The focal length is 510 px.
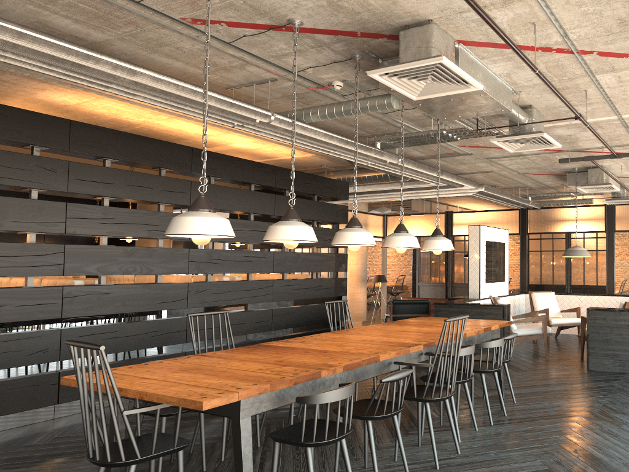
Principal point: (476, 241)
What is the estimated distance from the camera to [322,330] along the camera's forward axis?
303 inches

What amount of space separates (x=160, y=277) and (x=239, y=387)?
385 cm

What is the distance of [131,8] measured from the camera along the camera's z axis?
3.40 metres

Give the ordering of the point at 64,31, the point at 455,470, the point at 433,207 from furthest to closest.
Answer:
the point at 433,207 → the point at 64,31 → the point at 455,470

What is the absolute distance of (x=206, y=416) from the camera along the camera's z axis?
186 inches

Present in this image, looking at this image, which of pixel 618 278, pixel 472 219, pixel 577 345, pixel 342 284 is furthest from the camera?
pixel 618 278

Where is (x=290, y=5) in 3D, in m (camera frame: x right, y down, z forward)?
(-1.23, -1.55, 3.36)

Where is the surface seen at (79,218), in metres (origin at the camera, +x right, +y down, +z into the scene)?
(-3.73, -0.21, 4.81)

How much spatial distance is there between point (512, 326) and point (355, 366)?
4980 millimetres

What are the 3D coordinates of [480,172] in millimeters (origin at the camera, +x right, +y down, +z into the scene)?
(70, -1246, 9260)

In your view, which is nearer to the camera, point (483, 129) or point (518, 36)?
point (518, 36)

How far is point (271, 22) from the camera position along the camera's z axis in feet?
11.8

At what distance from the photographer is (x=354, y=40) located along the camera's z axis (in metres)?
3.88

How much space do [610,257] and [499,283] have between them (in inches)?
109

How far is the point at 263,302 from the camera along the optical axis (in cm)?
677

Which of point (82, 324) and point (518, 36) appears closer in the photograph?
point (518, 36)

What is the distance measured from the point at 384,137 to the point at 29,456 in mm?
4254

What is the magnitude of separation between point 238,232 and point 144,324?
1.52 meters

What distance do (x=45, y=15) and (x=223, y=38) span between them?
3.61 feet

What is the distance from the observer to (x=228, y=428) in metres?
4.07

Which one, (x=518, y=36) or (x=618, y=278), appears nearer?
(x=518, y=36)

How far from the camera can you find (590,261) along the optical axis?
1217 cm

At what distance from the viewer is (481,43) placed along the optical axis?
393 centimetres
